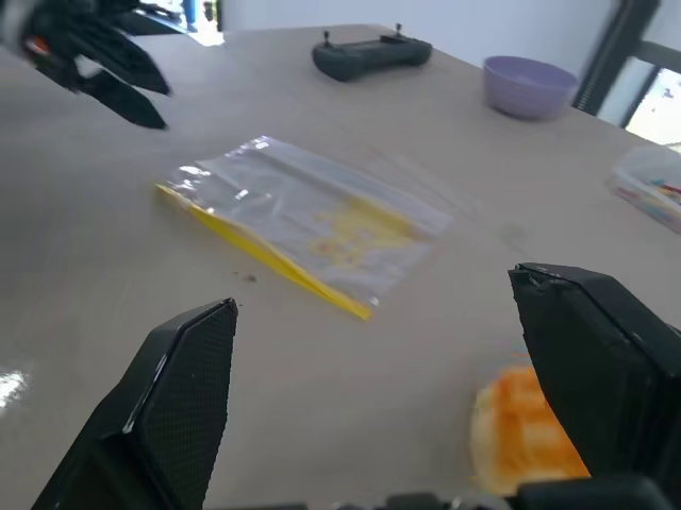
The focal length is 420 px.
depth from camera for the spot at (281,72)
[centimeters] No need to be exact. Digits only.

55

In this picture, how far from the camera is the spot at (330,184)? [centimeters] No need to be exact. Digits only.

37

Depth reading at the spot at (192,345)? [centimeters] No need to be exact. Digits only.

8

